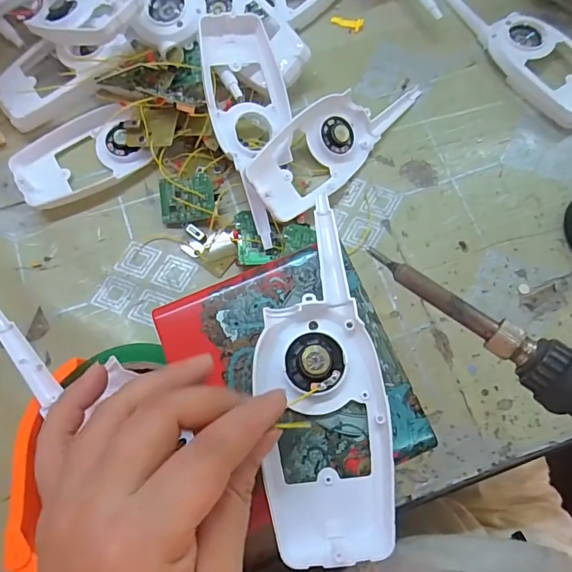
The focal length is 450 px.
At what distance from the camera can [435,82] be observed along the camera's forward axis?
1.215 ft

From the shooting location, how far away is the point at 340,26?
0.386 meters

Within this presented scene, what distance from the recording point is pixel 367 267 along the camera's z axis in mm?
332

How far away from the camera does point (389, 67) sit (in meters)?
0.376

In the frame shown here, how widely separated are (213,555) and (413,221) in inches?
10.43

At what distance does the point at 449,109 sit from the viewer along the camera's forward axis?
363 mm

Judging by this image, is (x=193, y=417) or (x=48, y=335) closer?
(x=193, y=417)

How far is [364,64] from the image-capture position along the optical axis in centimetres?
37.8

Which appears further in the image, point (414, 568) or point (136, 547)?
point (414, 568)

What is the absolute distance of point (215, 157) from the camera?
347mm

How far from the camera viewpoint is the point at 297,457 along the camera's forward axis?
21.0 centimetres

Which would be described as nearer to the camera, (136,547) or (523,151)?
(136,547)

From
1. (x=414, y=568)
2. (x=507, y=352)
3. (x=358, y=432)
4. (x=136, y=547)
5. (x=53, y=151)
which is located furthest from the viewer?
(x=53, y=151)

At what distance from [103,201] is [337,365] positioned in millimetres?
236

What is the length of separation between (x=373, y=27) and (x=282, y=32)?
9.6 cm

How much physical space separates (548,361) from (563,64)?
0.340 meters

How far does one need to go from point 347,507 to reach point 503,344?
0.330 feet

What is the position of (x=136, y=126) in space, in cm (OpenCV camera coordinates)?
(-11.3, -12.0, 33.5)

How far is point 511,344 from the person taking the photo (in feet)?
0.509

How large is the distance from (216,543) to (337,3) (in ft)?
1.361

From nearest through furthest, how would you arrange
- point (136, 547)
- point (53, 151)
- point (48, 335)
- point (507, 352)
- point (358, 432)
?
point (136, 547)
point (507, 352)
point (358, 432)
point (48, 335)
point (53, 151)

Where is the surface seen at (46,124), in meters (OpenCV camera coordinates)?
(-0.190, -0.128, 0.354)

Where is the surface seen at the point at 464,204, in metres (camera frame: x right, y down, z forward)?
(0.137, -0.063, 0.342)
